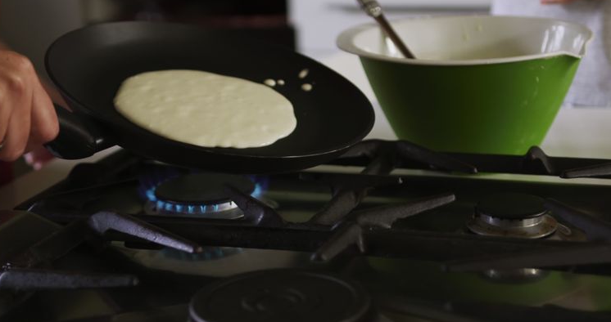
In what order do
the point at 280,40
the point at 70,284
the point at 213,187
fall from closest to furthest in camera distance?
the point at 70,284
the point at 213,187
the point at 280,40

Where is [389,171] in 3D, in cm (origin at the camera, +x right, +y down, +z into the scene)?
(6, 1, 68)

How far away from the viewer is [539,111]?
2.42ft

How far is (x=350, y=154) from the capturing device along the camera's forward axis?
0.70m

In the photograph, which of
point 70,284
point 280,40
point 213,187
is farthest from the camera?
point 280,40

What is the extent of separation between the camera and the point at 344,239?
48 centimetres

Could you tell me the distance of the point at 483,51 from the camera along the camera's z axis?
0.86m

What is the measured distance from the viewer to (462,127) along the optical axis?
2.42 ft

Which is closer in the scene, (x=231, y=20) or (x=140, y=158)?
(x=140, y=158)

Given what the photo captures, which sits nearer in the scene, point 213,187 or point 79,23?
point 213,187

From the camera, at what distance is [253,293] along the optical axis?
419 mm

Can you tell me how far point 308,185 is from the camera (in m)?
0.69

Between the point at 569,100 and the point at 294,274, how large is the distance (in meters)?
0.76

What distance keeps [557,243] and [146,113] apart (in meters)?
0.31

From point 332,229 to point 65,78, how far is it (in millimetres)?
272

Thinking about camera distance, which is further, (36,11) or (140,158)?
(36,11)

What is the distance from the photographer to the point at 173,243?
499 millimetres

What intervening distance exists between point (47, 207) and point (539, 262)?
314 millimetres

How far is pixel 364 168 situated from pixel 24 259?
11.7 inches

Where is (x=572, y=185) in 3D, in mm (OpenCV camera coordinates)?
(186, 17, 618)

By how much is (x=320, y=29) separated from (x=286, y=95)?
1.43m

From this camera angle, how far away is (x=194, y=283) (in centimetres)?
50

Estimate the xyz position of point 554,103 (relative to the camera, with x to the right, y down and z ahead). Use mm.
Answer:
(209, -49, 742)
